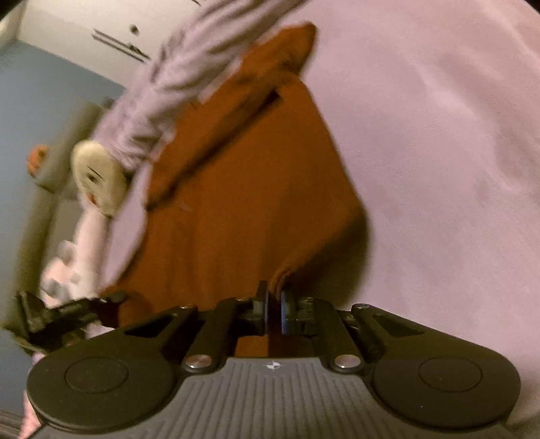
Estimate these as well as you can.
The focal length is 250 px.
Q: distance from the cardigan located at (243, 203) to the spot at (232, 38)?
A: Straight line: 40.6 cm.
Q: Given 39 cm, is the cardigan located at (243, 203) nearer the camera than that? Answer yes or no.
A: yes
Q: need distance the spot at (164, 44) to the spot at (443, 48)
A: 76.8 cm
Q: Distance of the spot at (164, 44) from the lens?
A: Roughly 56.4 cm.
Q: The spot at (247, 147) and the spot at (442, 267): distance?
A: approx 23.0 cm
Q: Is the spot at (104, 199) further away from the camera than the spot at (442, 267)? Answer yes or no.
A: yes
